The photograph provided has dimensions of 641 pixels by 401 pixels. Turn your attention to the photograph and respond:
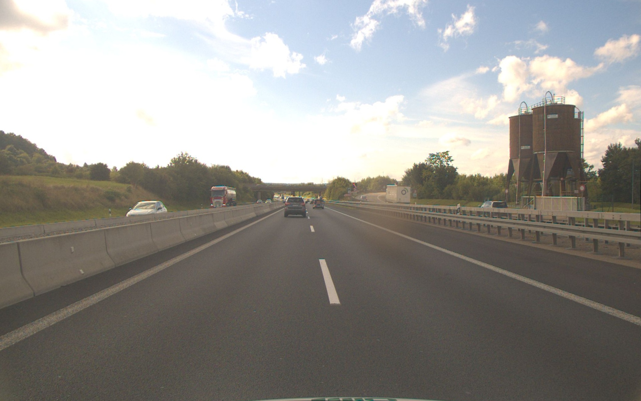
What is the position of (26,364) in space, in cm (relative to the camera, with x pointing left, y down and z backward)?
(278, 148, -500)

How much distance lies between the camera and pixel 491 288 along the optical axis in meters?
9.33

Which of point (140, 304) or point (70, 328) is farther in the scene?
point (140, 304)

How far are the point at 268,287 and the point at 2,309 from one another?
4.00 metres

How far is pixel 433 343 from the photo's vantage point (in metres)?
5.85

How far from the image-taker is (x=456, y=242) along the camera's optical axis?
19703 millimetres

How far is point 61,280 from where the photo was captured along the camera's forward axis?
29.8 ft

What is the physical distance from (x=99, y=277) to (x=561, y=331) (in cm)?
800

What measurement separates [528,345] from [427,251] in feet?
34.1

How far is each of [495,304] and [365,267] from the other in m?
4.41

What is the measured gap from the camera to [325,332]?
245 inches

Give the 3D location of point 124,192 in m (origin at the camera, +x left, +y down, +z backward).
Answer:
(28.36, -0.59, -75.76)

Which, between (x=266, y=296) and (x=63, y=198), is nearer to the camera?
(x=266, y=296)

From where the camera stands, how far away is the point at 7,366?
4944 mm

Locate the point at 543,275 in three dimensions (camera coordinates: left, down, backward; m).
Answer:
(-4.44, 1.52, -11.03)

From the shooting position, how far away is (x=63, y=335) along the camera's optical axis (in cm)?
612

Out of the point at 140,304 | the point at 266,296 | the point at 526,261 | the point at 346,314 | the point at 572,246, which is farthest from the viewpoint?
the point at 572,246

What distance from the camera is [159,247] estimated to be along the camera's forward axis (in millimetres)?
15102

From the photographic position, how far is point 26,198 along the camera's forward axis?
158 ft

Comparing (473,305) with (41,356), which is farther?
(473,305)

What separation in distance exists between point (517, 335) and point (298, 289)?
13.3 ft

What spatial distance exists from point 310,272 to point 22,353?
6.52 meters

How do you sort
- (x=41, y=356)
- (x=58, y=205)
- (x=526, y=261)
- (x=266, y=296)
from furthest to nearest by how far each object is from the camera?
(x=58, y=205) > (x=526, y=261) > (x=266, y=296) > (x=41, y=356)
